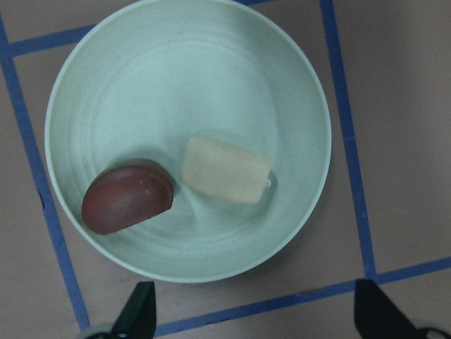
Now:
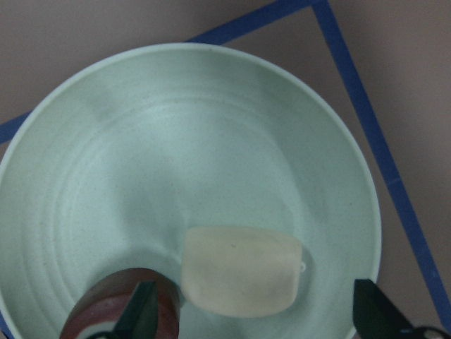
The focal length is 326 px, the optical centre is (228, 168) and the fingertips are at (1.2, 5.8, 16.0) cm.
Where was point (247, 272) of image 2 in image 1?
[229, 170]
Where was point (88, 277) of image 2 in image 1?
[110, 160]
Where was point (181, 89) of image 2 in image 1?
[208, 32]
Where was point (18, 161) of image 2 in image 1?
[80, 58]
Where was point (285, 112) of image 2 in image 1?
[280, 67]
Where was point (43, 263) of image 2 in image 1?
[79, 141]
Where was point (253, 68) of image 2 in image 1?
[265, 27]
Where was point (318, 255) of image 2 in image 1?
[282, 180]
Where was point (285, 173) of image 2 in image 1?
[271, 114]
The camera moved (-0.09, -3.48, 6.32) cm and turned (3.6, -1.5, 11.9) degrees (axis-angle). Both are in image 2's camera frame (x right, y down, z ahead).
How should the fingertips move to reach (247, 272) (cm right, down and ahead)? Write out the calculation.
In image 1: (229, 170)
Lens distortion: small
Without the rotation = (229, 170) rotated by (-3.6, 1.5, -11.9) degrees = (240, 189)
Parallax in y = 189 - 272 = -83 px
Pixels from centre = 189 - 168 = 21 px
Depth = (focal length * move down - pixels from centre * move ahead) / parallax = (326 * (-3.48) - 21 * 6.32) / (-83) = (-1134.48 - 132.72) / (-83) = -1267.2 / (-83) = 15.3 cm
Right of the camera = (x - centre x) * depth / focal length = (247 - 228) * 15.3 / 326 = 0.9 cm
Down from the camera = (y - centre y) * depth / focal length = (272 - 168) * 15.3 / 326 = 4.9 cm
From the fingertips = (right, down, depth) - fingertips = (0.9, 4.9, 15.3) - (1.2, 5.8, 16.0) = (-0.3, -0.9, -0.7) cm
Would closing now pinch that exact spot? maybe
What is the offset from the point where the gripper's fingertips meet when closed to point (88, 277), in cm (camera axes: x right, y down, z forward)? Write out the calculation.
In image 1: (110, 160)
Lens distortion: small
Without the rotation = (110, 160) rotated by (-3.6, 1.5, -11.9) degrees = (122, 204)
Parallax in y = 204 - 277 = -73 px
Pixels from centre = 204 - 168 = 36 px
Depth = (focal length * move down - pixels from centre * move ahead) / parallax = (326 * (-3.48) - 36 * 6.32) / (-73) = (-1134.48 - 227.52) / (-73) = -1362 / (-73) = 18.7 cm
Right of the camera = (x - centre x) * depth / focal length = (88 - 228) * 18.7 / 326 = -8.0 cm
Down from the camera = (y - centre y) * depth / focal length = (277 - 168) * 18.7 / 326 = 6.3 cm
From the fingertips = (right, down, depth) - fingertips = (-8.0, 6.3, 18.7) - (1.2, 5.8, 16.0) = (-9.2, 0.5, 2.7) cm
Would closing now pinch that exact spot? no
